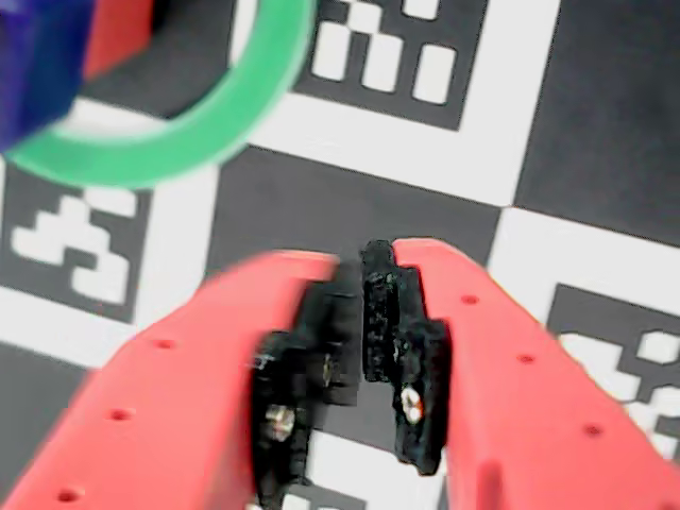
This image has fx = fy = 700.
1. Camera distance of point (242, 38)? Use centimetres. Number only.
17.5
2. Is point (429, 154) located more distant from the camera compared to point (97, 283)? (yes/no)
No
3. how far away is point (617, 120) from the camera in this shot
Use centimetres. Number only.
15.5
4. At what distance from the camera does point (645, 309) appear? Use centimetres. Number only.
16.4
5. How much distance separates the camera from point (526, 32)? Use centimetres. Number only.
15.6
6. At what distance from the camera does point (61, 186) appear? Use centimetres. Number only.
20.3
7. dist point (61, 186) to point (645, 309)? Use centimetres. Number only.
16.6
